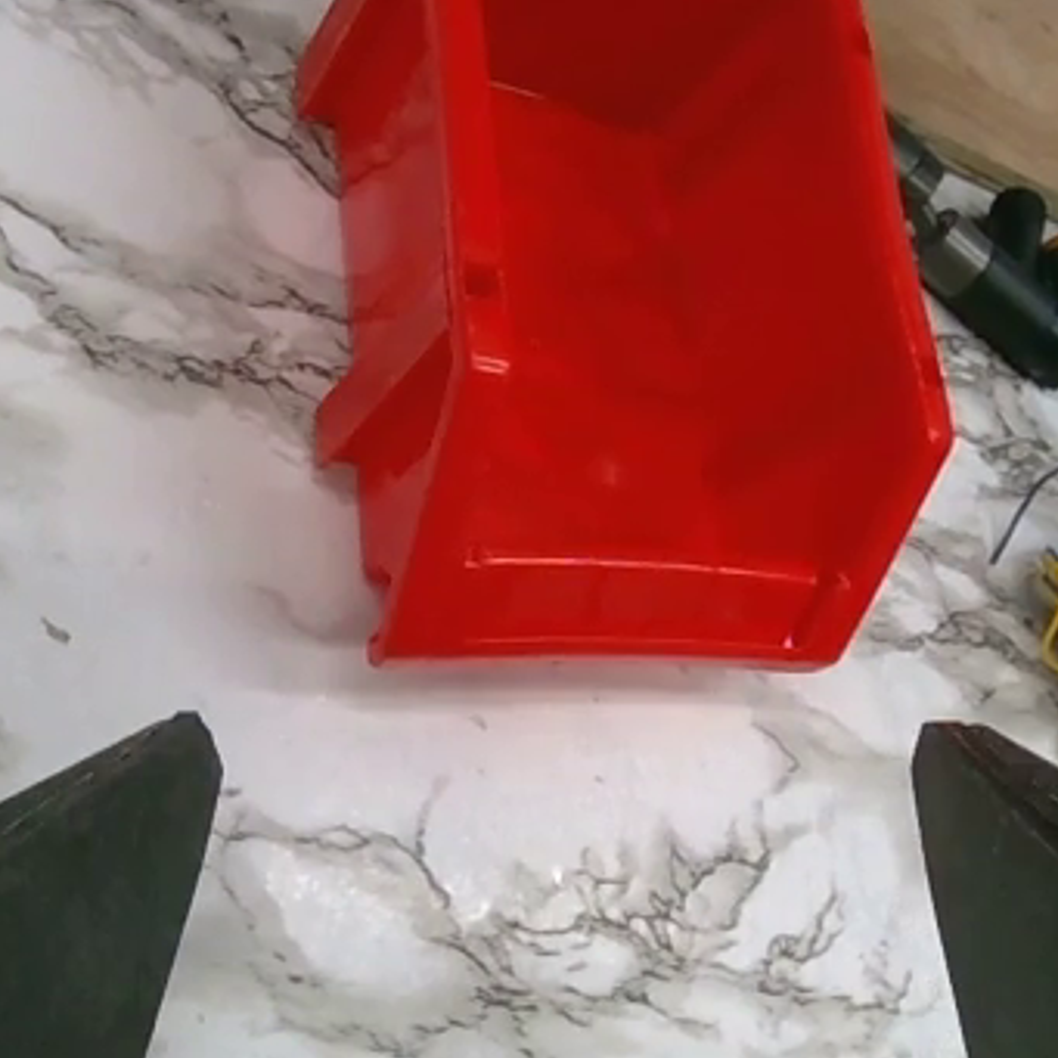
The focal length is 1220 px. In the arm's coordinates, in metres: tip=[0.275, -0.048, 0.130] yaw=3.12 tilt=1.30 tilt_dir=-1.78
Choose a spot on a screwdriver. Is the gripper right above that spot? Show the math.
Screwdriver: at (1044, 339)
Spot straight below the gripper: (270, 875)
Error right in the image ≈ 0.239 m
Error up in the image ≈ 0.194 m
Image right, in the arm's axes = (cos(yaw), sin(yaw)) = (cos(3.12), sin(3.12)) = (-1.000, 0.022)
Image up, in the arm's axes = (-sin(yaw), cos(yaw)) = (-0.022, -1.000)
Move = error right · image right + error up · image up = 0.239 · (-1.000, 0.022) + 0.194 · (-0.022, -1.000) = (-0.243, -0.189) m
Goal = tip + move = (0.275, -0.048) + (-0.243, -0.189) = (0.032, -0.237) m
Length of the move = √((-0.243)² + (-0.189)²) = 0.308 m
Lined up (within 0.02 m)? 0.308 ≥ 0.02, so no
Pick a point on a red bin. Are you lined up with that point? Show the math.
Red bin: at (637, 417)
Spot straight below the gripper: (270, 875)
Error right in the image ≈ 0.084 m
Error up in the image ≈ 0.126 m
Image right, in the arm's axes = (cos(yaw), sin(yaw)) = (cos(3.12), sin(3.12)) = (-1.000, 0.022)
Image up, in the arm's axes = (-sin(yaw), cos(yaw)) = (-0.022, -1.000)
Move = error right · image right + error up · image up = 0.084 · (-1.000, 0.022) + 0.126 · (-0.022, -1.000) = (-0.087, -0.124) m
Goal = tip + move = (0.275, -0.048) + (-0.087, -0.124) = (0.188, -0.172) m
Length of the move = √((-0.087)² + (-0.124)²) = 0.151 m
Lined up (within 0.02 m)? 0.151 ≥ 0.02, so no
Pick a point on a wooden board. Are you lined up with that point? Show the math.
Wooden board: at (1025, 57)
Spot straight below the gripper: (270, 875)
Error right in the image ≈ 0.256 m
Error up in the image ≈ 0.330 m
Image right, in the arm's axes = (cos(yaw), sin(yaw)) = (cos(3.12), sin(3.12)) = (-1.000, 0.022)
Image up, in the arm's axes = (-sin(yaw), cos(yaw)) = (-0.022, -1.000)
Move = error right · image right + error up · image up = 0.256 · (-1.000, 0.022) + 0.330 · (-0.022, -1.000) = (-0.263, -0.324) m
Goal = tip + move = (0.275, -0.048) + (-0.263, -0.324) = (0.012, -0.372) m
Length of the move = √((-0.263)² + (-0.324)²) = 0.417 m
Lined up (within 0.02 m)? 0.417 ≥ 0.02, so no
